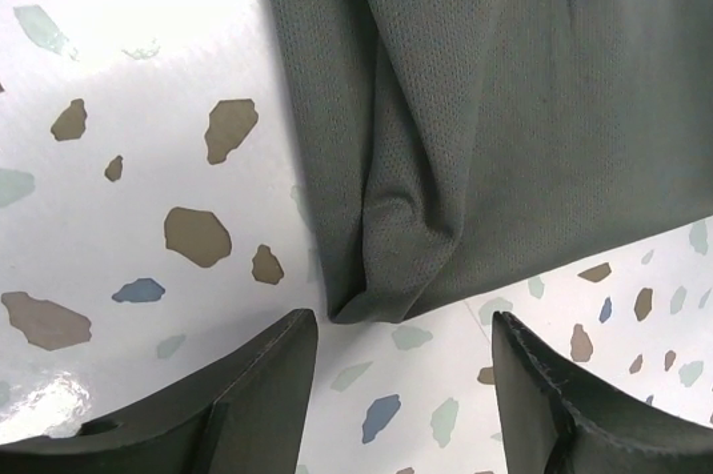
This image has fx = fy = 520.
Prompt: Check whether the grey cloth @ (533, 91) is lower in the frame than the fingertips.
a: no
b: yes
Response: a: no

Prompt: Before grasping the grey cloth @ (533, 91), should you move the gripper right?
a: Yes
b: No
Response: a: Yes

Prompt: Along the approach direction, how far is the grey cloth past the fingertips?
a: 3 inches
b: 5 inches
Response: a: 3 inches

